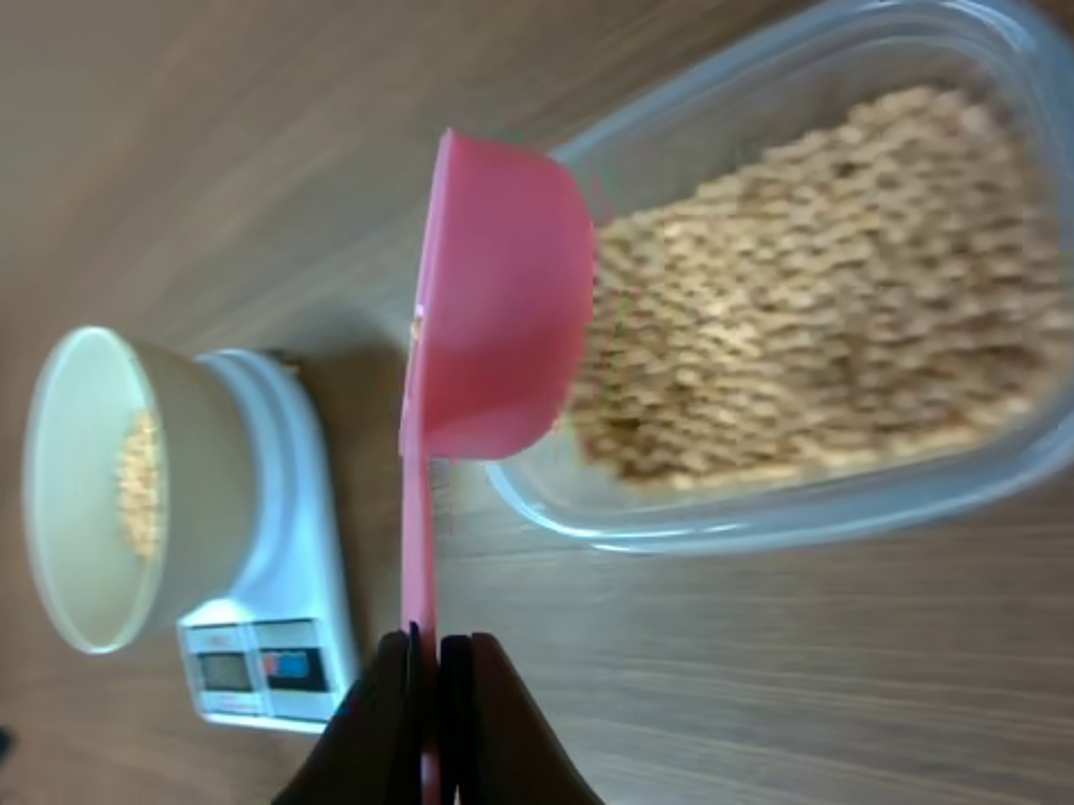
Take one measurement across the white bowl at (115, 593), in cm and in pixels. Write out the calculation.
Real span ≈ 13.5 cm
Edges: (139, 345), (139, 633)
Span in the image = 633 - 345 = 288 px
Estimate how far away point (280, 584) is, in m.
0.392
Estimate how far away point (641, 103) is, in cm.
19.8
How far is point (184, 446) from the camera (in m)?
0.332
